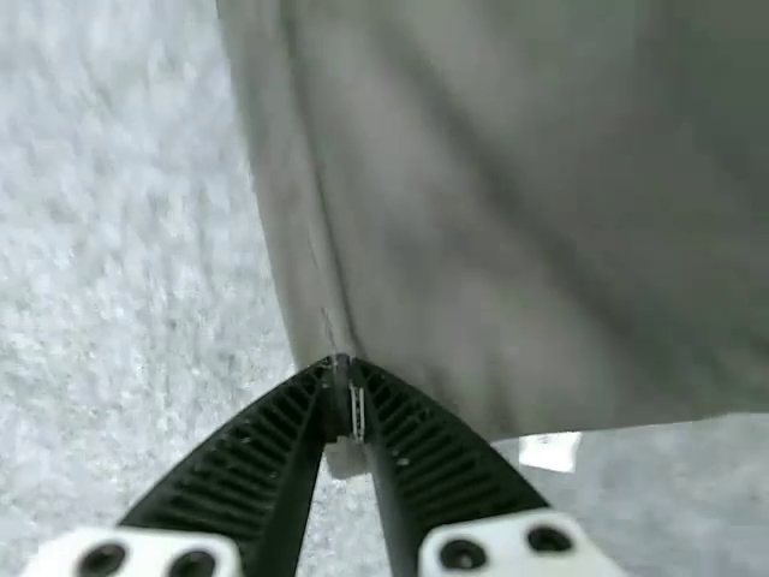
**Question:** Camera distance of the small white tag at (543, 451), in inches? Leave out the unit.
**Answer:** 6.6

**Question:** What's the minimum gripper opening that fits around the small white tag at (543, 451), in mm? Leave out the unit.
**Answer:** 18

